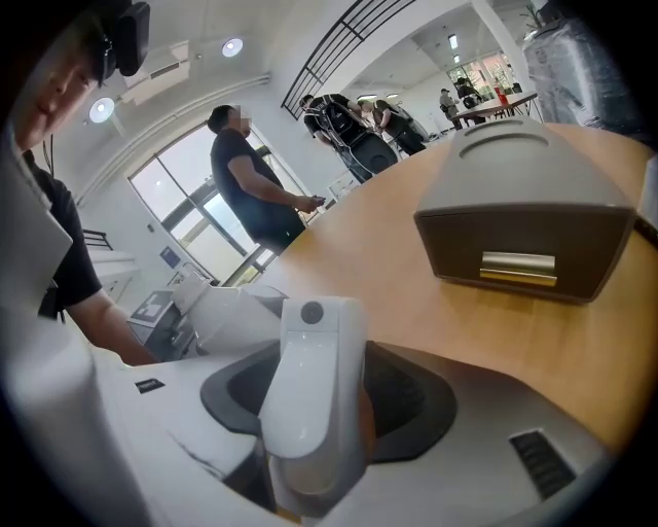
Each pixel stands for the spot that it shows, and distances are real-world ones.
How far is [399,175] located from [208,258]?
5313 millimetres

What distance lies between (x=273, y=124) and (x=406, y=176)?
6719 mm

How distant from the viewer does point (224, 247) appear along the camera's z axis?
434.0 cm

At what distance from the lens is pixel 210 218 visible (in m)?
4.02

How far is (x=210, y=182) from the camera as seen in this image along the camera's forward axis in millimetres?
3900

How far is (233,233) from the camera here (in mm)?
4498

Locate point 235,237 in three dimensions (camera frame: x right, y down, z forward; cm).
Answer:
(-299.2, -78.1, 454.6)

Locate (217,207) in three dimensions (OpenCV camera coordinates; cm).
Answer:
(-350.6, -170.6, 413.4)

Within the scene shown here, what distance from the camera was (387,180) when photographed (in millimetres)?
509

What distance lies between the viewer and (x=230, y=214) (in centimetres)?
440.1

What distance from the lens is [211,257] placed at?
161.36 inches

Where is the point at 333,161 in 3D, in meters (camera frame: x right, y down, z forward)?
(0.220, -4.293, 5.948)

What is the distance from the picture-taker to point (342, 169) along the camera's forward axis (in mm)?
6227

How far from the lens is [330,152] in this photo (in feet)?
19.17

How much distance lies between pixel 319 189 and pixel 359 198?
5.75 m
